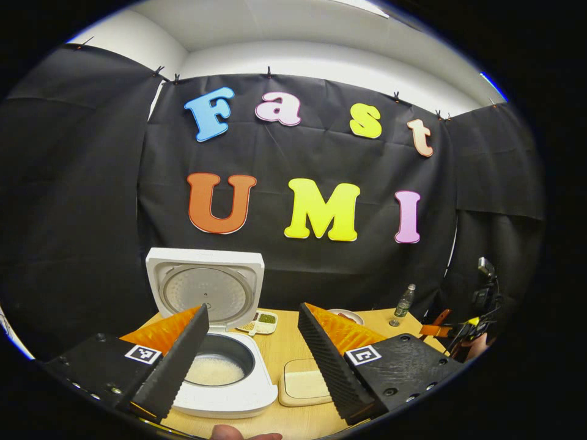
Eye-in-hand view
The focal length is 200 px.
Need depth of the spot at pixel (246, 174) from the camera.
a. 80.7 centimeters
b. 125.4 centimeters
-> a
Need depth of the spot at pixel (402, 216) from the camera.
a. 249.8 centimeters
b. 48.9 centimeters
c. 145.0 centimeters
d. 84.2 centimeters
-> d
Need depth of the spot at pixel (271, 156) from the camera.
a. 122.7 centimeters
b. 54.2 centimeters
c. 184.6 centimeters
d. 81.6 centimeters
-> d
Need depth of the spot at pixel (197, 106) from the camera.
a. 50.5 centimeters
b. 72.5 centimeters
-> b
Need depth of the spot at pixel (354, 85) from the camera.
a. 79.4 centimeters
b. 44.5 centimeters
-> a
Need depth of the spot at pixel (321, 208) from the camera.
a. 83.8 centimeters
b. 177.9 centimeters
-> a
